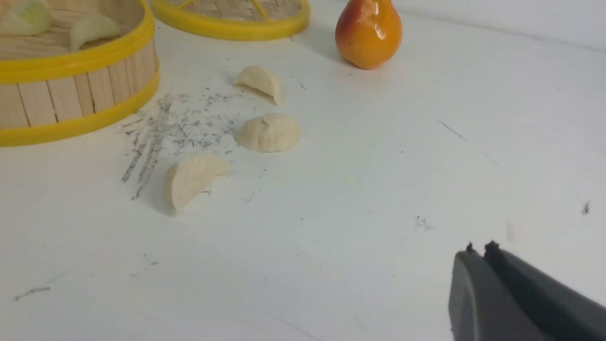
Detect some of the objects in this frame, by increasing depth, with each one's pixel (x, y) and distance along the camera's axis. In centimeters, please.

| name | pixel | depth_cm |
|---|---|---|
| white dumpling | [186, 180] | 29.9 |
| bamboo steamer basket | [49, 93] | 31.9 |
| white dumpling | [270, 132] | 36.1 |
| white dumpling | [90, 27] | 40.1 |
| white dumpling | [259, 78] | 42.9 |
| orange pear | [369, 33] | 47.8 |

